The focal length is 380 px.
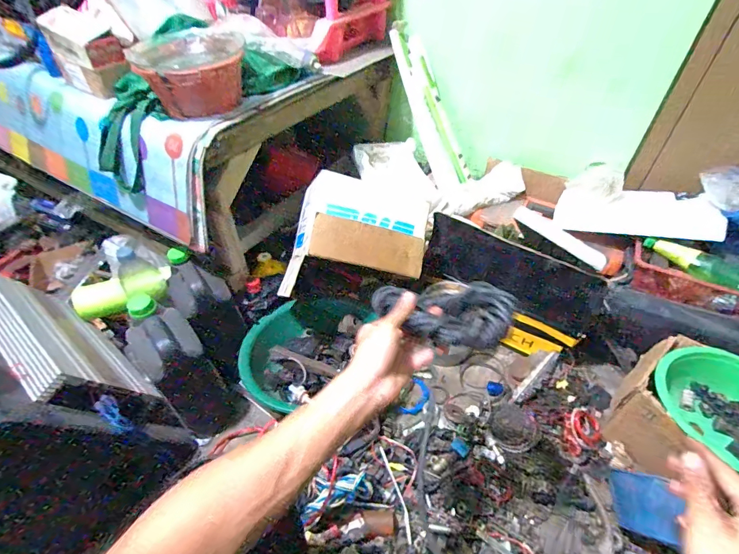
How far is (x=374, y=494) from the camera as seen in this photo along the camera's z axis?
75.6 centimetres

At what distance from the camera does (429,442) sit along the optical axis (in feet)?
2.809

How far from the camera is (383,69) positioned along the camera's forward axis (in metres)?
1.044

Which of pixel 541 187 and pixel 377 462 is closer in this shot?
pixel 377 462

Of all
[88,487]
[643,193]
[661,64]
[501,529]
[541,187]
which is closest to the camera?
[88,487]

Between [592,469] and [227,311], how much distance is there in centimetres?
87.5

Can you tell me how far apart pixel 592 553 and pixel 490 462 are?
226 mm

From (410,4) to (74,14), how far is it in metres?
0.772

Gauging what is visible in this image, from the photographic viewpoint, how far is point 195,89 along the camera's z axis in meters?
0.654

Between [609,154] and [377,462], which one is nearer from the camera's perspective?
[377,462]

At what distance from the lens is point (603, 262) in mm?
756

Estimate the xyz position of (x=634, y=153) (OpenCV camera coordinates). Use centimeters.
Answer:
(66.6, -31.2, 95.3)

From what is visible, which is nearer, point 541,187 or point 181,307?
point 181,307

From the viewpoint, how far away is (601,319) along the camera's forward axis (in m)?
0.921

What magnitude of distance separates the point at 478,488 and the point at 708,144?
37.81 inches

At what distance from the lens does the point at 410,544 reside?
711 mm

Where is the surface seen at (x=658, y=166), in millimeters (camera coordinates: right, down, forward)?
(737, -283, 967)

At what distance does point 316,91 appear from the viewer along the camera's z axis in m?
0.885

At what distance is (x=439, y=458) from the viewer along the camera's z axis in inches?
32.55

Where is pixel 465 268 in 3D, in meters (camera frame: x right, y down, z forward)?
(0.239, -0.021, 0.944)

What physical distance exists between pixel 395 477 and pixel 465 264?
508mm

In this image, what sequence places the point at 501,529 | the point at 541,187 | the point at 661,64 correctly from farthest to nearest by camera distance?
the point at 541,187 → the point at 661,64 → the point at 501,529

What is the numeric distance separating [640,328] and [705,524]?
71.5cm
